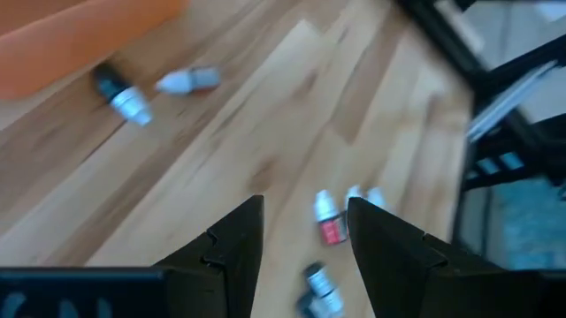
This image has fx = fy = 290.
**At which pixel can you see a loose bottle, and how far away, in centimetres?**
column 330, row 220, 26 cm

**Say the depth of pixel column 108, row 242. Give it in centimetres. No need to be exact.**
18 cm

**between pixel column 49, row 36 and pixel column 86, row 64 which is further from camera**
Pixel column 86, row 64

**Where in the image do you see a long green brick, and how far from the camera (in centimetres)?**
Not found

